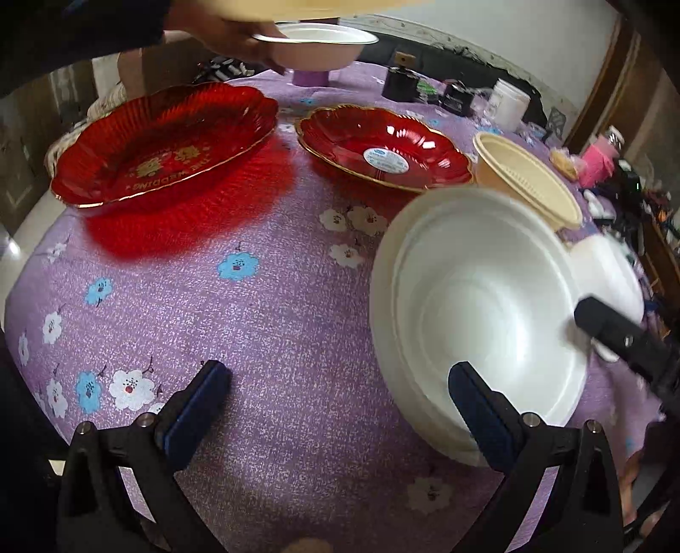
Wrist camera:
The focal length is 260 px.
d(the larger red plate at <165, 141>, the upright white foam bowl at <480, 306>) ... 309 mm
Distance (the sticker at <381, 153>, the surface at <430, 121>) ... 168 mm
camera proximity the upright white foam bowl at <480, 306> vs the surface at <187, 455> ... the surface at <187, 455>
